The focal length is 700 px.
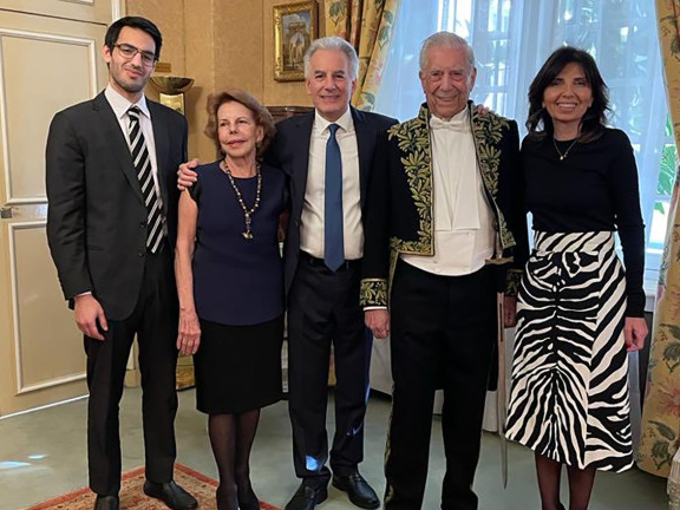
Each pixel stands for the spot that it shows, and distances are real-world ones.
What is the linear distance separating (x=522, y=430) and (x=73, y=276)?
1.43 meters

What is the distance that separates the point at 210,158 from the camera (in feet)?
13.2

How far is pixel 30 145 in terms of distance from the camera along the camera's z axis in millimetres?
3344

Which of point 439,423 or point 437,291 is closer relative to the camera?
point 437,291

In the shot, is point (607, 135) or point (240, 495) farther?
point (240, 495)

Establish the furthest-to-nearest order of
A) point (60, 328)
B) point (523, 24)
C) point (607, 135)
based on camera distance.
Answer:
point (60, 328) > point (523, 24) > point (607, 135)

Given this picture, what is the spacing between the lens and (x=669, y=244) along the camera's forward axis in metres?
2.53

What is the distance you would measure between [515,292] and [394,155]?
57 centimetres

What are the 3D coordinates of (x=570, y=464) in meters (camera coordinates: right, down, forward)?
(0.66, 0.60, 2.02)

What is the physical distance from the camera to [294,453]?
8.14ft

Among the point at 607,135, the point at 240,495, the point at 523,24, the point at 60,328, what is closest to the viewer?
the point at 607,135

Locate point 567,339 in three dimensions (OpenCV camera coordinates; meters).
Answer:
(0.65, 0.24, 1.99)

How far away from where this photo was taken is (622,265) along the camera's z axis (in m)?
2.20

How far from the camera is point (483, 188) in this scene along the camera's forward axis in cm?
208

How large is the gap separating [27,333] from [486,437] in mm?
2242

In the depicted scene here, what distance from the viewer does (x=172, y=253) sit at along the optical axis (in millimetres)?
2345

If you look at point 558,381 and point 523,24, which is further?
point 523,24

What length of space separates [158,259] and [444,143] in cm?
99

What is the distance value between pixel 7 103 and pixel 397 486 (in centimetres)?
245

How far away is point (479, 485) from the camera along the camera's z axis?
267 cm

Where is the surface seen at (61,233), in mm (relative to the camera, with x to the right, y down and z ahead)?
(-843, -66, 2149)

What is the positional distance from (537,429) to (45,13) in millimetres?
2856

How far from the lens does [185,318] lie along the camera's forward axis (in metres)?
2.17
